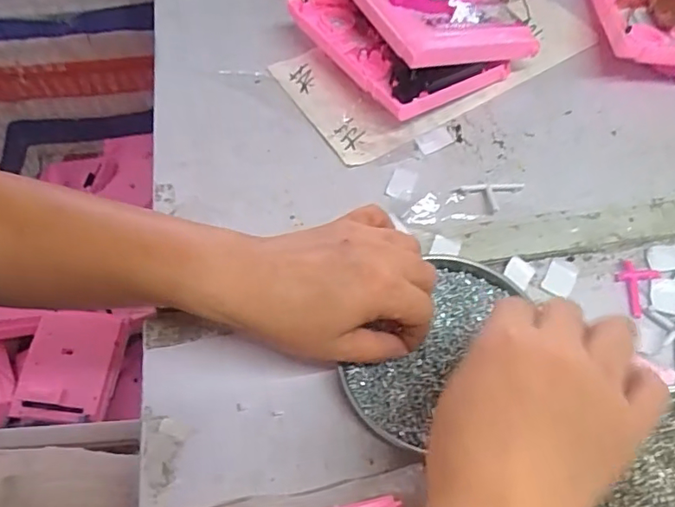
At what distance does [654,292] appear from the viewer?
0.385m

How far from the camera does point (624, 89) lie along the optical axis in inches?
19.12

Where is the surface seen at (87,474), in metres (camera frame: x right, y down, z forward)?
(-0.197, 0.174, 0.417)

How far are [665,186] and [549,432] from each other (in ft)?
0.970

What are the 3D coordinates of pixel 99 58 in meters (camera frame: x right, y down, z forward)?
(-0.470, -0.382, 1.091)

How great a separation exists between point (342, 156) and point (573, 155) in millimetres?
188

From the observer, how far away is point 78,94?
3.811ft

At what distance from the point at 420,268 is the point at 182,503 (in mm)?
207

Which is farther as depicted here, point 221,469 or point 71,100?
point 71,100

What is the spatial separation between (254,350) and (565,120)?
32.2 cm

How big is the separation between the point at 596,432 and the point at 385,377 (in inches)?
6.07

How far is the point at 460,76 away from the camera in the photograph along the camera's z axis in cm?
45.2

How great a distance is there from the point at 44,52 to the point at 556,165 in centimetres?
103.5

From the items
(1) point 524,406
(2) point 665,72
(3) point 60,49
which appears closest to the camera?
(1) point 524,406

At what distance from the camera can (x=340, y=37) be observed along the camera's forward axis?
1.594ft

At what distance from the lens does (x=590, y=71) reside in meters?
0.498

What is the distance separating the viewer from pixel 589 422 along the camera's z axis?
0.222m

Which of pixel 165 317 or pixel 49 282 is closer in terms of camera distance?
pixel 49 282

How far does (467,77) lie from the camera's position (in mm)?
458

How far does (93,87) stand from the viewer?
3.751 ft

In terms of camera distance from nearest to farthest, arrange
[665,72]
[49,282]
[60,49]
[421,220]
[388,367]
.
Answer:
[49,282], [388,367], [421,220], [665,72], [60,49]

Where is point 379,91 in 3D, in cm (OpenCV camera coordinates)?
(3.4, -12.9, 44.4)

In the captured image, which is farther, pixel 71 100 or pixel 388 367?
pixel 71 100
